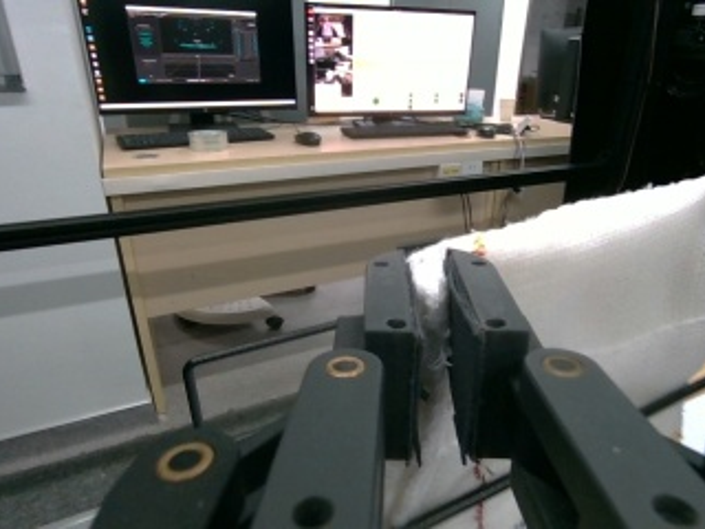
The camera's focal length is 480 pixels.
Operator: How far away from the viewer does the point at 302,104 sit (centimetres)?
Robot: The camera is 165.6 centimetres from the point at 302,104.
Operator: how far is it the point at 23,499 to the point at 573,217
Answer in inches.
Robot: Close to 57.2 inches.
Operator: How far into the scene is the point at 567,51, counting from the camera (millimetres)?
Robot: 2103 millimetres from the camera.
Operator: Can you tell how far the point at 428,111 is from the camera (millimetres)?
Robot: 1765 millimetres.
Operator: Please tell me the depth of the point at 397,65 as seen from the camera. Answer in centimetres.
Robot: Close to 166.1 centimetres.
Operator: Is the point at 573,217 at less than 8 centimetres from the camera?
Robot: no
